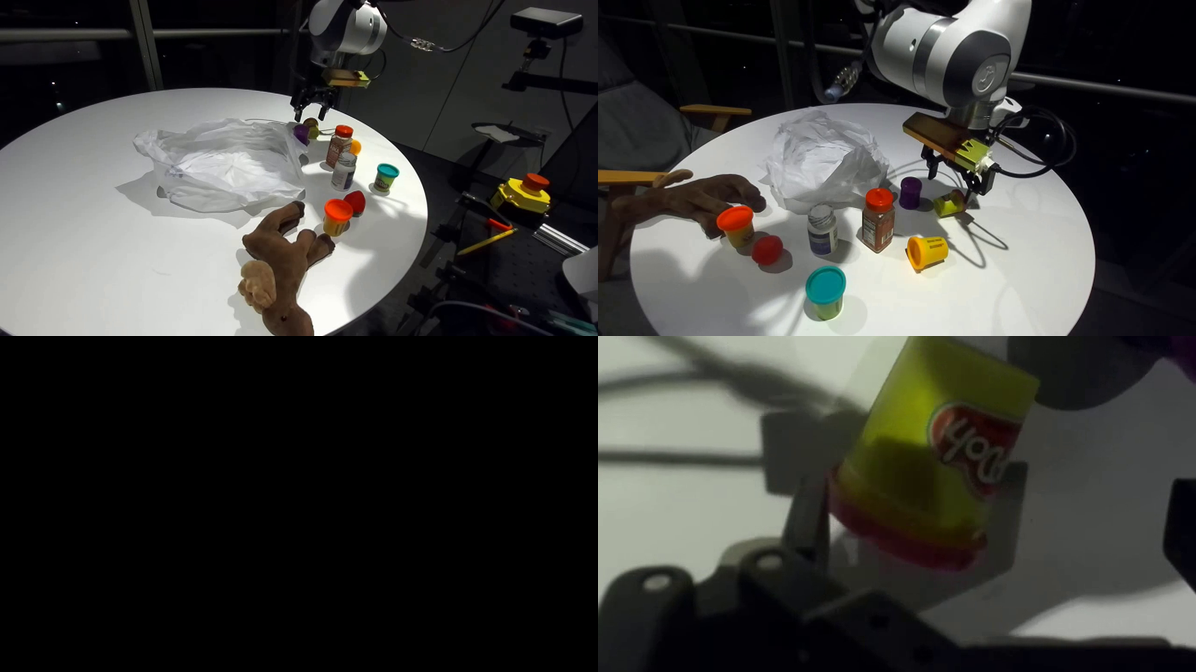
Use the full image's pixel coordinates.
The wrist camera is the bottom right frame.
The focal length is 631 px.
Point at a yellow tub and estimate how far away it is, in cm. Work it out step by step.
Location: (931, 447)
Edges: (887, 553), (983, 351)
Size in the image = √((983 − 887)² + (553 − 351)²) = 224 px
Physical size ≈ 5.8 cm
Depth = focal length × physical size / size in the image = 631 × 5.8 / 224 = 16.3 cm
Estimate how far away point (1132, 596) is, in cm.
24.5
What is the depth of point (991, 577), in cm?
23.4
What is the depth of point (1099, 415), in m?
0.211
